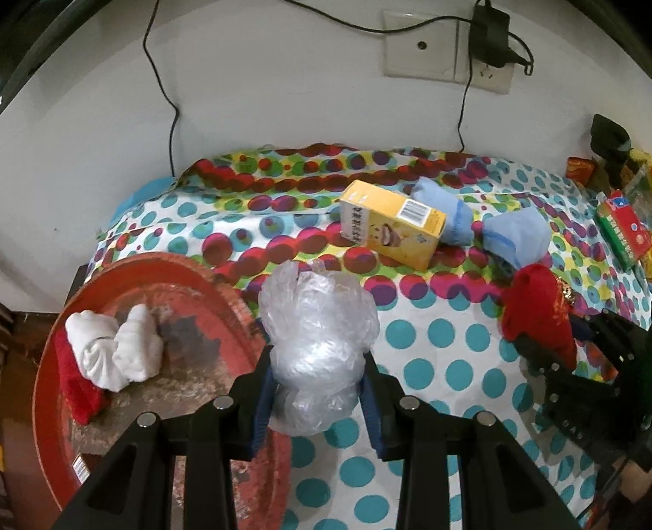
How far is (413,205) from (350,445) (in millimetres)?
186

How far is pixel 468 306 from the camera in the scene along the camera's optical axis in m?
0.200

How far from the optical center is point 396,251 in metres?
0.220

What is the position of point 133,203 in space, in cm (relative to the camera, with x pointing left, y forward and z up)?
(26.7, 28.7, 9.3)

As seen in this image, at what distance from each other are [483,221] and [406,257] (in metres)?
0.114

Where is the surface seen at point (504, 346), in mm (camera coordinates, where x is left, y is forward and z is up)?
(-151, 175, -65)

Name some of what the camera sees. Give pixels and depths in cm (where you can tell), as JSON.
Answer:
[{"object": "crumpled clear plastic bag", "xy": [315, 329]}, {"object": "red cloth", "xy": [76, 389]}, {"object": "white rolled sock", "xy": [111, 351], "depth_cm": 15.4}, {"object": "worn red tray", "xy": [179, 269], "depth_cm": 20.9}]

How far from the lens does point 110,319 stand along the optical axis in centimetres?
19.3

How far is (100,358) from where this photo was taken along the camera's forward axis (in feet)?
0.477

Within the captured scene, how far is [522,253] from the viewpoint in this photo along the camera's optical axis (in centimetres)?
18.9

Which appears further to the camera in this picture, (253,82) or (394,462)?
(253,82)

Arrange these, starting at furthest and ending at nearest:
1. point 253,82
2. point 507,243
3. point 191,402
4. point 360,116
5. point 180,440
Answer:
point 360,116
point 253,82
point 507,243
point 191,402
point 180,440

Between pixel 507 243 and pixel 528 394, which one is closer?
pixel 528 394

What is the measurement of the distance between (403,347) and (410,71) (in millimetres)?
287

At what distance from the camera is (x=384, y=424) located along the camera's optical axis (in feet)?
0.212

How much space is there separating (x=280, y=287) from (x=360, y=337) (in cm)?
3.9

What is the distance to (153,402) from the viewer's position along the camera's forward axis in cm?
16.7

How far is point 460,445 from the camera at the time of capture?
59 mm
